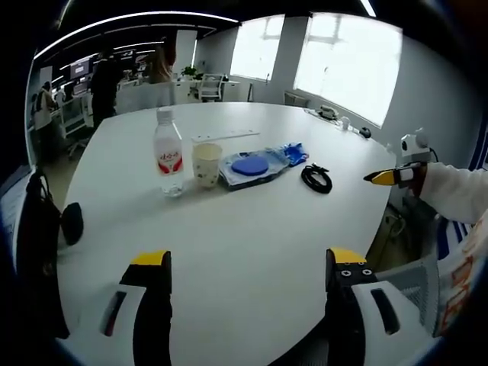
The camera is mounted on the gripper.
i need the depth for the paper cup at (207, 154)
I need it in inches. approx. 13.2 in
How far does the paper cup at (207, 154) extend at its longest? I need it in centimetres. approx. 9.9 cm
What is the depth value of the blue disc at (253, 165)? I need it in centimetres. approx. 43.5 cm
